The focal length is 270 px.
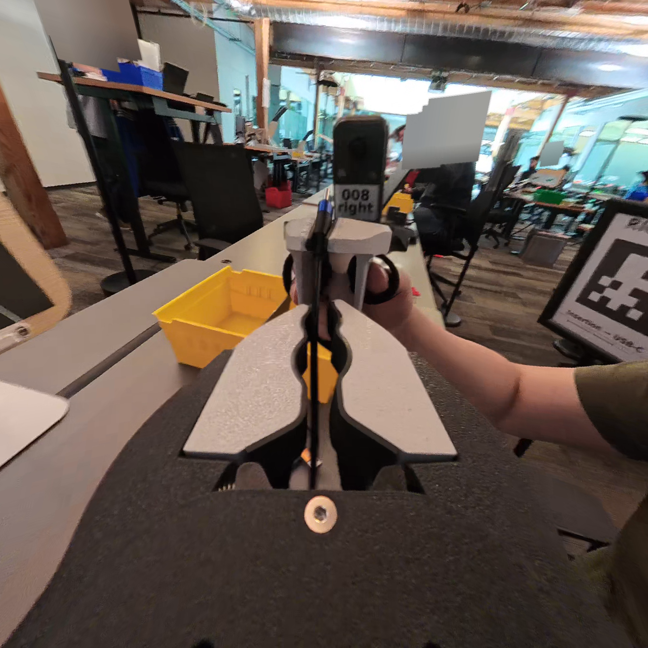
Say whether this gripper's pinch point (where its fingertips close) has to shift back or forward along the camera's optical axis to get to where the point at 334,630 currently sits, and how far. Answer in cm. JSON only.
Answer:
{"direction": "back", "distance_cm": 10.6}

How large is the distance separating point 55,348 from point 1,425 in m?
0.159

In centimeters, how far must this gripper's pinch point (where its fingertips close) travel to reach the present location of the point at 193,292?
40.3

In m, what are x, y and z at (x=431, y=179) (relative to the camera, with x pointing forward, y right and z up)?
(1.960, 0.775, 1.040)

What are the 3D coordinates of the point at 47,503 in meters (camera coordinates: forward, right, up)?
(0.277, -0.282, -0.183)

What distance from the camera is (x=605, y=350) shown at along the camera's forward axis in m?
0.601

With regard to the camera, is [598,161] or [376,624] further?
[598,161]

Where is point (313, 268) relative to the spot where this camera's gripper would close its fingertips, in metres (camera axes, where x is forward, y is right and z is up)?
(0.025, -0.006, 0.026)

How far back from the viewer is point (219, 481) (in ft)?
0.190

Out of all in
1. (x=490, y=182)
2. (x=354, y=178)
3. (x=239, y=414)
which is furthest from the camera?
(x=490, y=182)

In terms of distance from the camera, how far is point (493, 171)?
1.594 metres

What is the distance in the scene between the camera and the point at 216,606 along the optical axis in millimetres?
39

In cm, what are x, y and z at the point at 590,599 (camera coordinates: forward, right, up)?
(28.4, 27.8, -28.8)

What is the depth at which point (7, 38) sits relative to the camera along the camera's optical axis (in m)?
3.121

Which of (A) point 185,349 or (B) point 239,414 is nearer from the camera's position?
(B) point 239,414

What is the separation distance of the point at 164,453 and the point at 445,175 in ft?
7.434

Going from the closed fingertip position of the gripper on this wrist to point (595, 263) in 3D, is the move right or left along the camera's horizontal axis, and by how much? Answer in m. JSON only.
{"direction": "right", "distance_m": 0.600}

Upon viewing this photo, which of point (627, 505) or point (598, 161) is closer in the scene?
point (627, 505)

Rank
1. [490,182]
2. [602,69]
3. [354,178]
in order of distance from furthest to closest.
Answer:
[602,69]
[490,182]
[354,178]

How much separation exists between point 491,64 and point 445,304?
505.5 centimetres

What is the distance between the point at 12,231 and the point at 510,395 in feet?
1.984

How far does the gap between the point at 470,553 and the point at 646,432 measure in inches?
14.66

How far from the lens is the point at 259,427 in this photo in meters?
0.069

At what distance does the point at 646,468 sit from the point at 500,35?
5.931m

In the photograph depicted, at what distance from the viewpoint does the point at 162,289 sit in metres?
0.659

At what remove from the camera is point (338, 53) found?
15.941 feet

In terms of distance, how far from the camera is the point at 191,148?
1.231 meters
